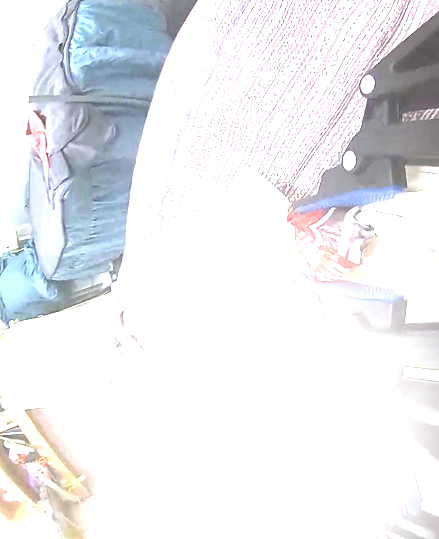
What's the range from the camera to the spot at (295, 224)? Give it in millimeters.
103 mm

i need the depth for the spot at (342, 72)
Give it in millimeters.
81 mm

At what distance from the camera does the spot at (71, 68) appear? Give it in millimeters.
329 mm

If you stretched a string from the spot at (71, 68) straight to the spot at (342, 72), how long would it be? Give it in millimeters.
531 mm

